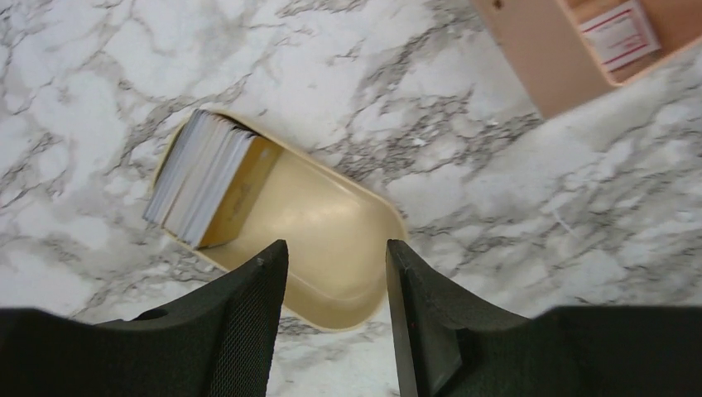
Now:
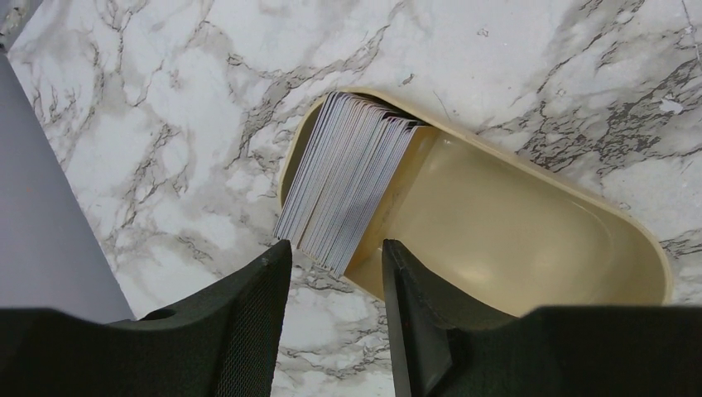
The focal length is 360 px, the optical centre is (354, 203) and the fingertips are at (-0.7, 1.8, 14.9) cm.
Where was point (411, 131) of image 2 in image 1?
[250, 139]
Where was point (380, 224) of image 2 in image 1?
[231, 213]
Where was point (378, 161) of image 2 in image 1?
[225, 162]
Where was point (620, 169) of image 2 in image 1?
[395, 179]
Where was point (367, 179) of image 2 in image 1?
[217, 176]
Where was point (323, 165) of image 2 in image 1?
[184, 165]
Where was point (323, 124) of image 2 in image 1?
[187, 133]
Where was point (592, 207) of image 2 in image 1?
[379, 203]
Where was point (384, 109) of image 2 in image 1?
[233, 124]
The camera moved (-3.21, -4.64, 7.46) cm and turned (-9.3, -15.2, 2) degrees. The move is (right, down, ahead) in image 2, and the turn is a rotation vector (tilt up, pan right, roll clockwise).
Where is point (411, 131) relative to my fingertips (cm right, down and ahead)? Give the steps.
Same point in image 1: (250, 139)
Lens distortion: small
Without the rotation = (250, 139) rotated by (9.3, 15.2, -2) degrees = (343, 82)
Disparity in x = 343 - 411 = -68 px
Pixels from centre = 343 - 354 = -11 px
Depth = (focal length × move right - pixels from centre × move ahead) / disparity = (360 × (-3.21) - (-11) × 7.46) / (-68) = (-1155.6 - (-82.06)) / (-68) = -1073.54 / (-68) = 15.8 cm
Right of the camera = (x - centre x) × depth / focal length = (411 - 354) × 15.8 / 360 = 2.5 cm
Down from the camera = (y - centre y) × depth / focal length = (131 - 203) × 15.8 / 360 = -3.2 cm
Offset = (right, down, depth) - fingertips = (2.5, -3.2, 15.8) - (-0.7, 1.8, 14.9) = (3.2, -5.0, 0.9) cm
Is that point where the fingertips would close? no
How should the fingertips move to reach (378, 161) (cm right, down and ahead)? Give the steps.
Same point in image 1: (225, 162)
Lens distortion: small
Without the rotation = (225, 162) rotated by (9.3, 15.2, -2) degrees = (321, 108)
Disparity in x = 321 - 378 = -57 px
Pixels from centre = 321 - 354 = -33 px
Depth = (focal length × move right - pixels from centre × move ahead) / disparity = (360 × (-3.21) - (-33) × 7.46) / (-57) = (-1155.6 - (-246.18)) / (-57) = -909.42 / (-57) = 16.0 cm
Right of the camera = (x - centre x) × depth / focal length = (378 - 354) × 16.0 / 360 = 1.1 cm
Down from the camera = (y - centre y) × depth / focal length = (161 - 203) × 16.0 / 360 = -1.9 cm
Offset = (right, down, depth) - fingertips = (1.1, -1.9, 16.0) - (-0.7, 1.8, 14.9) = (1.8, -3.7, 1.1) cm
Is that point where the fingertips would close? no
